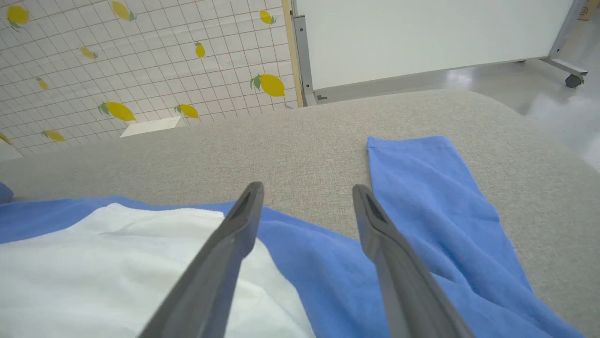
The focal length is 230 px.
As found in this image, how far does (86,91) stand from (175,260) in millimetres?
1017

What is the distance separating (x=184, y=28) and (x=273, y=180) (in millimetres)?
717

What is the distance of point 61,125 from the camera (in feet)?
2.95

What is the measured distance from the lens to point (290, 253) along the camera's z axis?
0.17 m

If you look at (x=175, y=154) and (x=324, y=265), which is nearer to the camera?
(x=324, y=265)

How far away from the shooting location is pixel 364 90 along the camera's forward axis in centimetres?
109.0

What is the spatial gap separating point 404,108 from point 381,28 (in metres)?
0.74

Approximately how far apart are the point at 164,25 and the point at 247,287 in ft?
2.75

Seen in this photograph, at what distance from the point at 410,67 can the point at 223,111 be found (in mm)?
829

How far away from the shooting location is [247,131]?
349 millimetres

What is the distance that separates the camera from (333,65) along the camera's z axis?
0.99 m

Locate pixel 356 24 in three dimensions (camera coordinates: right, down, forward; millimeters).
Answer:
(223, -561, 892)

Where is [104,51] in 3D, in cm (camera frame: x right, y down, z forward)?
(-64.0, -38.3, 73.1)

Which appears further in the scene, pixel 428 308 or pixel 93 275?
pixel 93 275

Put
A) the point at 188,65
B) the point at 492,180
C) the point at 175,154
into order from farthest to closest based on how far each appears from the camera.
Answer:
the point at 188,65 → the point at 175,154 → the point at 492,180

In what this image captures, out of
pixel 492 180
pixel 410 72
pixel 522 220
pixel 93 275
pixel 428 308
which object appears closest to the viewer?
pixel 428 308

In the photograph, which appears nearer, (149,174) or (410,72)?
(149,174)

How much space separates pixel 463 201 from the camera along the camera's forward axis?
0.672ft

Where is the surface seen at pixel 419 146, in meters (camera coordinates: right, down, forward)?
(0.137, -0.025, 0.264)

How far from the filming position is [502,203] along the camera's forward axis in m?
0.21

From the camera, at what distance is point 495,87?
0.99 meters

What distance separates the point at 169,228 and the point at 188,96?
81.4cm

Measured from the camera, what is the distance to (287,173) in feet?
0.85
